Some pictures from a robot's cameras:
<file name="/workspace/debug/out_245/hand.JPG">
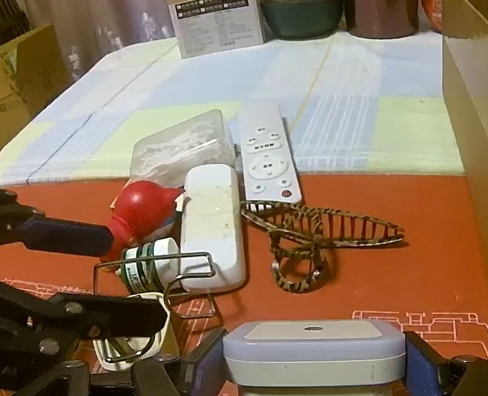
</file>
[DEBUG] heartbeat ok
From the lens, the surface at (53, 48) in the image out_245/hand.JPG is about 117.0 centimeters away.
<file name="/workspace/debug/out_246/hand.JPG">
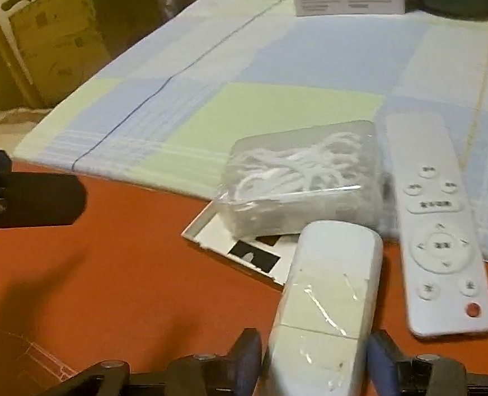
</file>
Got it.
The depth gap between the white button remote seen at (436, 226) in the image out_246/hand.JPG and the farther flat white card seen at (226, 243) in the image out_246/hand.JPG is 3.9 centimeters.
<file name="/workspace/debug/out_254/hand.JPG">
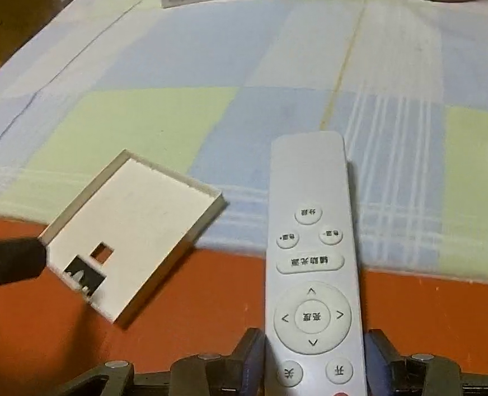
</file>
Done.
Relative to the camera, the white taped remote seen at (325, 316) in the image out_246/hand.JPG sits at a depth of 13.4 centimeters.
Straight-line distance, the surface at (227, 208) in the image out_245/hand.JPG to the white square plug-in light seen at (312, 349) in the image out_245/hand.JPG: 17.2 centimeters.
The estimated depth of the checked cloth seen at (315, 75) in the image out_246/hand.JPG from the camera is 34.6 centimeters.
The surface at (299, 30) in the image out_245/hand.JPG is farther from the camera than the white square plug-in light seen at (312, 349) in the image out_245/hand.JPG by 46.1 centimeters.
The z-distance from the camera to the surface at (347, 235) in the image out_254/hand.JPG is 15.4 centimeters.
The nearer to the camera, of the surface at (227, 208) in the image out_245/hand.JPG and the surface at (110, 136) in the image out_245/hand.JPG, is the surface at (227, 208) in the image out_245/hand.JPG.
